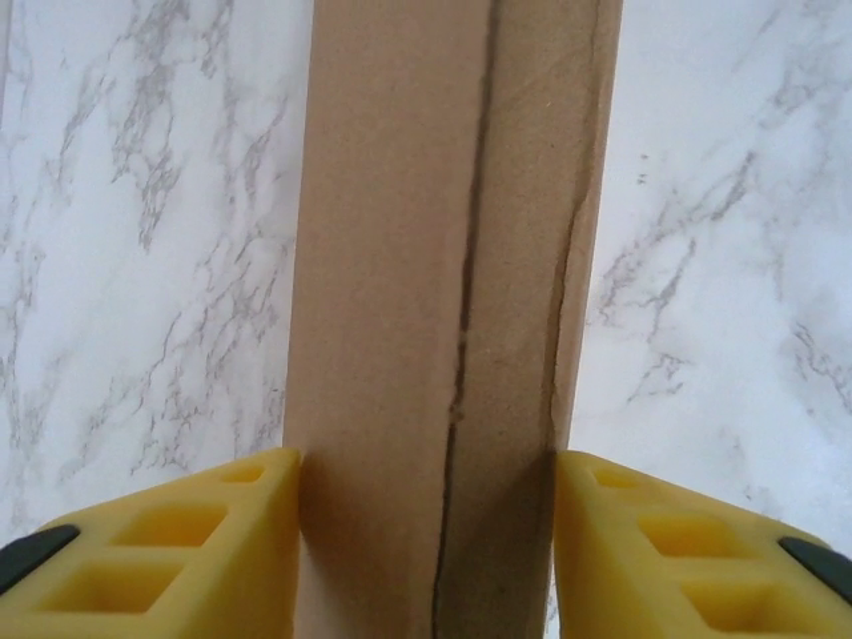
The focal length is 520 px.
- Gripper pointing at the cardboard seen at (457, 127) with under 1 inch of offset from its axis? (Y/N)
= N.
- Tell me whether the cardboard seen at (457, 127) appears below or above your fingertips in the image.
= Above.
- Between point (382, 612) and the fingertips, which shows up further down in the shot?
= Point (382, 612).
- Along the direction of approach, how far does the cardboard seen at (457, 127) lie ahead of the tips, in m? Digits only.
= 0.014
